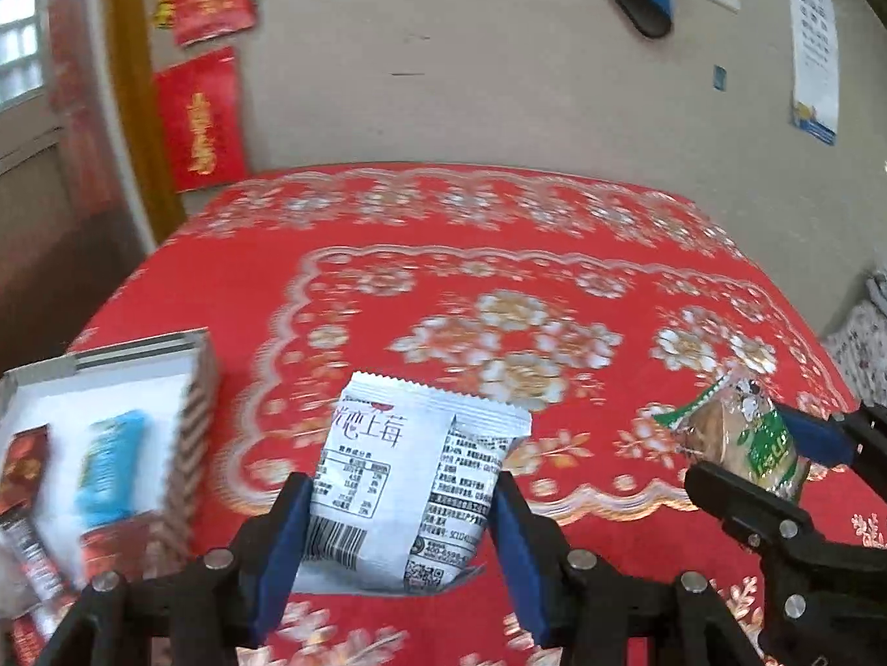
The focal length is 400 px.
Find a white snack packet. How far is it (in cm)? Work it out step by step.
Position in the image: (405, 477)
Edge pixels: (314, 477), (486, 517)
Size in pixels = √((486 − 314)² + (517 − 477)²) = 177 px
Physical size ≈ 5.0 cm
Distance = focal length × physical size / size in pixels = 400 × 5.0 / 177 = 11.3 cm
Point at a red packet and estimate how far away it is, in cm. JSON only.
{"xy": [199, 89], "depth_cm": 50.1}
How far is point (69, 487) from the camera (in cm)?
19.3
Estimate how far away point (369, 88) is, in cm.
52.0
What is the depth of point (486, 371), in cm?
26.1
